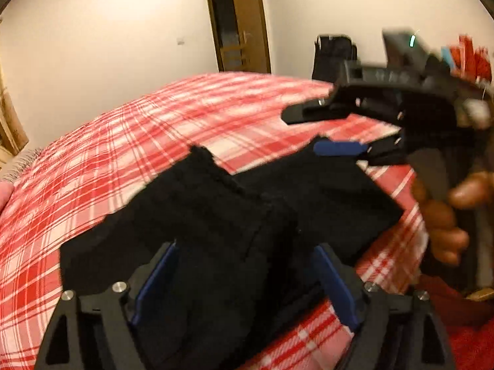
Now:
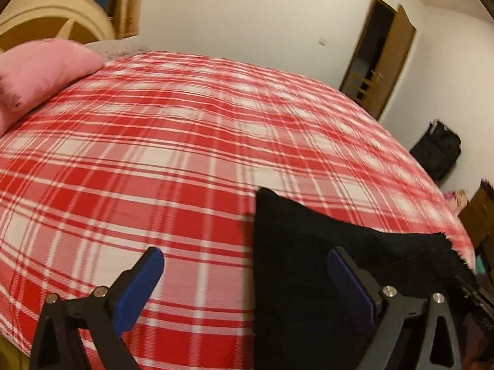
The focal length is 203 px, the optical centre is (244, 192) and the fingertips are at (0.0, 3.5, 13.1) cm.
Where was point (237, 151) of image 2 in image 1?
[110, 187]
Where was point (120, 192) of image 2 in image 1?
[44, 271]
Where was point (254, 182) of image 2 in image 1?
[123, 203]
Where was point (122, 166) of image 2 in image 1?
[41, 253]
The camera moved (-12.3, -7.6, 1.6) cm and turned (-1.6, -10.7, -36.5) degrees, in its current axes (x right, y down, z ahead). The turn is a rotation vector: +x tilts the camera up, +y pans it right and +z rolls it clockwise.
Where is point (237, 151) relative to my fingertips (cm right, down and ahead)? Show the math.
Same point in image 1: (110, 187)
Lens distortion: too large to triangulate
Estimated depth ≈ 33.3 cm
Right of the camera = (x - centre x) × depth / focal length = (237 - 244) × 33.3 / 203 = -1.1 cm
Down from the camera = (y - centre y) × depth / focal length = (151 - 192) × 33.3 / 203 = -6.7 cm
From the fingertips = (right, down, depth) - fingertips = (-1.1, -6.7, 33.3) - (0.0, 3.5, 13.1) = (-1.1, -10.2, 20.2) cm
Between the fingers? no
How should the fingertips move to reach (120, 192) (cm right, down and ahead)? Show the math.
Same point in image 1: (44, 271)
Lens distortion: too large to triangulate
Estimated depth ≈ 20.4 cm
Right of the camera ≈ -14.4 cm
Down from the camera ≈ 0.1 cm
From the fingertips = (right, down, depth) - fingertips = (-14.4, 0.1, 20.4) - (0.0, 3.5, 13.1) = (-14.4, -3.4, 7.3) cm
Between the fingers? no
